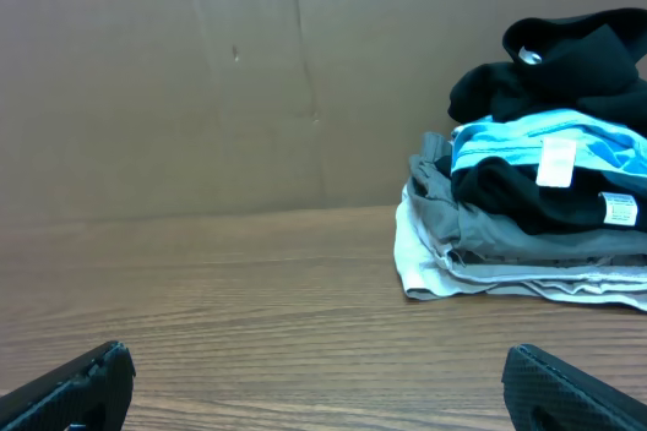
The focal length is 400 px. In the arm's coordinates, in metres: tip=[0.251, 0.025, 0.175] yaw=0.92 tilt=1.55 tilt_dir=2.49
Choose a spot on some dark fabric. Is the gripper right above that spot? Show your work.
Dark fabric: at (496, 185)
Spot straight below the gripper: below the picture
Gap right in the picture: about 0.159 m
Gap up in the picture: about 0.280 m
Picture right, in the arm's axes = (cos(yaw), sin(yaw)) = (cos(0.92), sin(0.92)) = (0.606, 0.796)
Picture up, in the arm's axes = (-sin(yaw), cos(yaw)) = (-0.796, 0.606)
Move = gap right * picture right + gap up * picture up = 0.159 * (0.606, 0.796) + 0.280 * (-0.796, 0.606) = (-0.127, 0.296) m
Goal = tip + move = (0.251, 0.025) + (-0.127, 0.296) = (0.124, 0.321) m
Length of the move = sqrt((-0.127)^2 + 0.296^2) = 0.322 m
Lined up (within 0.02 m)? 0.322 >= 0.02, so no
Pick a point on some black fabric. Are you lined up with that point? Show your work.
Black fabric: at (583, 78)
Spot straight below the gripper: below the picture
Gap right in the picture: about 0.258 m
Gap up in the picture: about 0.332 m
Picture right, in the arm's axes = (cos(yaw), sin(yaw)) = (cos(0.92), sin(0.92)) = (0.606, 0.796)
Picture up, in the arm's axes = (-sin(yaw), cos(yaw)) = (-0.796, 0.606)
Move = gap right * picture right + gap up * picture up = 0.258 * (0.606, 0.796) + 0.332 * (-0.796, 0.606) = (-0.108, 0.407) m
Goal = tip + move = (0.251, 0.025) + (-0.108, 0.407) = (0.143, 0.432) m
Length of the move = sqrt((-0.108)^2 + 0.407^2) = 0.421 m
Lined up (within 0.02 m)? 0.421 >= 0.02, so no
